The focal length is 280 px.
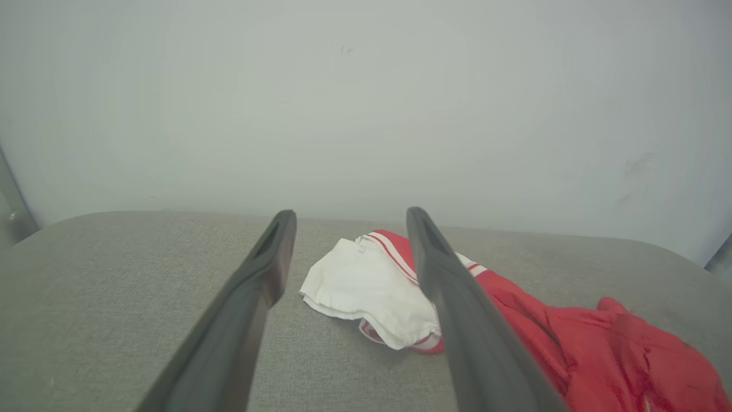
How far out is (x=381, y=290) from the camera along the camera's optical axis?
0.845 ft

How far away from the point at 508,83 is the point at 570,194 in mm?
335

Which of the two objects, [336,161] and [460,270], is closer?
[460,270]

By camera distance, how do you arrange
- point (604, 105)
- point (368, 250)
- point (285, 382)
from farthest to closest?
point (604, 105), point (368, 250), point (285, 382)

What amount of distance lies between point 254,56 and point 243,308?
1.710 ft

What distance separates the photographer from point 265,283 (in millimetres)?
74

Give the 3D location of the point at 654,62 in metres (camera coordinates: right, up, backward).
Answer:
(0.610, 0.281, -0.550)

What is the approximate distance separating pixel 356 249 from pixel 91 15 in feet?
1.896

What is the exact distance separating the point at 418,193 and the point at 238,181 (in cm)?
38.6

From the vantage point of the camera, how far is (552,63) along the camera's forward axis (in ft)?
1.756

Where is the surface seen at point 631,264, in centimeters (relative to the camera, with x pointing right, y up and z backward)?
(43.2, -11.0, -43.4)

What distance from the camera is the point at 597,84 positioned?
561 millimetres

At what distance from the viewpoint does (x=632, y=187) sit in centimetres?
68.2

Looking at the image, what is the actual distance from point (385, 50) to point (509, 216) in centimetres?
47.9

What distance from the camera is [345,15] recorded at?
1.536ft

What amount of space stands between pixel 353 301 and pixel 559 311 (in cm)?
18.9

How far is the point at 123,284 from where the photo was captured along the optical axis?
0.916ft

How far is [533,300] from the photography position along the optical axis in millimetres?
273

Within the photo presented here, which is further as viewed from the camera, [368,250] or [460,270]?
[368,250]

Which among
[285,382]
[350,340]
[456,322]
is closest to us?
[456,322]

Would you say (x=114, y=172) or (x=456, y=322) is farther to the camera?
(x=114, y=172)

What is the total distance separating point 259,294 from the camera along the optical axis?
0.232 ft

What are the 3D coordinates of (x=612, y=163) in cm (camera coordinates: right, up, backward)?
(59.2, 7.9, -64.6)
